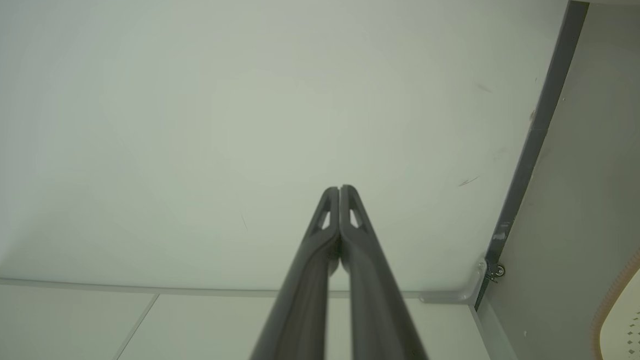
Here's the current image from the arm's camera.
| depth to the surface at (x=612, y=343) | 15 in |
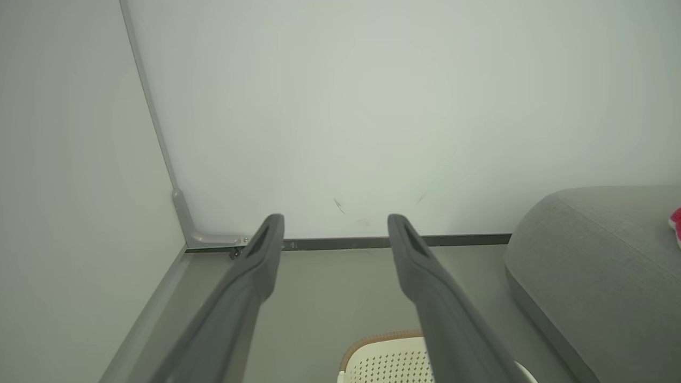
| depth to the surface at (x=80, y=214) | 19 in |
